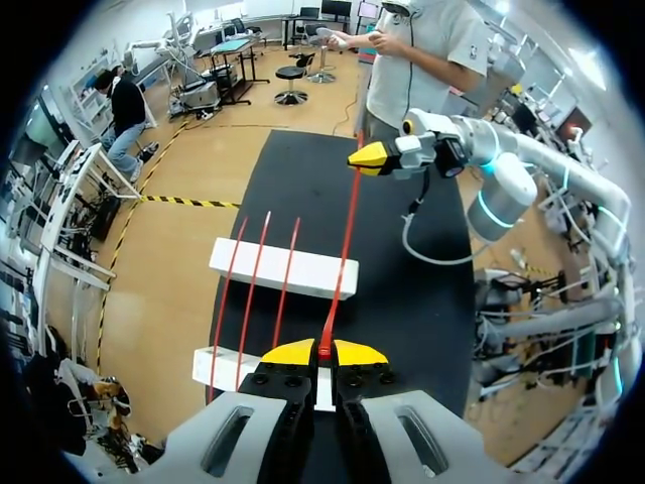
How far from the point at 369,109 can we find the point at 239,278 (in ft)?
2.581

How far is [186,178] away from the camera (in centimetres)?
143.5

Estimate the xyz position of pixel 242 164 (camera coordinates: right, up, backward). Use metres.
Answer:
(-0.680, 0.677, -1.519)

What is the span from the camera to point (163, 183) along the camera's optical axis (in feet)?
4.610

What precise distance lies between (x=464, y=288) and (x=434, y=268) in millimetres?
117

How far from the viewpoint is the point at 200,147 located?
1570 millimetres

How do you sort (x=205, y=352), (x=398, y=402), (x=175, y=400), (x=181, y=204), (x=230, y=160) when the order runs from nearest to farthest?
(x=398, y=402), (x=205, y=352), (x=175, y=400), (x=181, y=204), (x=230, y=160)

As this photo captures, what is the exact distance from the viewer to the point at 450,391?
404mm

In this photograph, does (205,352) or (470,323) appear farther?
(470,323)

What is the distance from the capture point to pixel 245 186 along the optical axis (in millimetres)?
1446

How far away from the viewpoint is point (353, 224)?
545 mm

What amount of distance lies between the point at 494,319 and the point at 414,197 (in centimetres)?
103.7

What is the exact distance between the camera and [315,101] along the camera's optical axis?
193.9cm

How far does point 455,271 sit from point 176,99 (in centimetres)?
324.2

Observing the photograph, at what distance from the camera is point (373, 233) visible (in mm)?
542

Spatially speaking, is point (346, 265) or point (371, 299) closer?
point (346, 265)

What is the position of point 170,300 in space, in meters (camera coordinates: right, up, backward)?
(-1.032, -0.341, -1.102)
